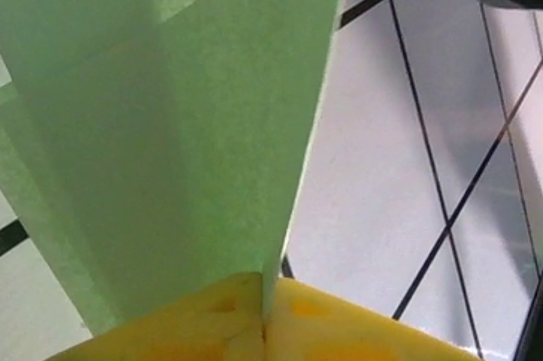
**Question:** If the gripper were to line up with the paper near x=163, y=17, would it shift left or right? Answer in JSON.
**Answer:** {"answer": "left"}

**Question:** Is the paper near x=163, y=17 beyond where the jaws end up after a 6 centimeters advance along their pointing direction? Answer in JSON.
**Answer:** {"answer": false}

